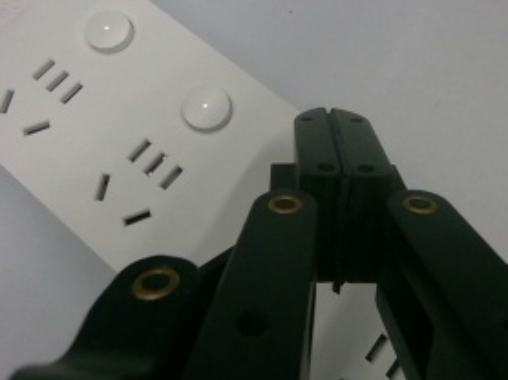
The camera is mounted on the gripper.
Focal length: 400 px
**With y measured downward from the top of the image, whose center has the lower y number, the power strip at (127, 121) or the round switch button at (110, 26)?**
the round switch button

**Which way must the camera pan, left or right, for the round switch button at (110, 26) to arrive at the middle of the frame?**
left

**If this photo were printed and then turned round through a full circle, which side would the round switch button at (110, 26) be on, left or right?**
left

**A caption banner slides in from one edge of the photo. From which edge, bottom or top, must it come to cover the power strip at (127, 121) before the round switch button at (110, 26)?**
bottom

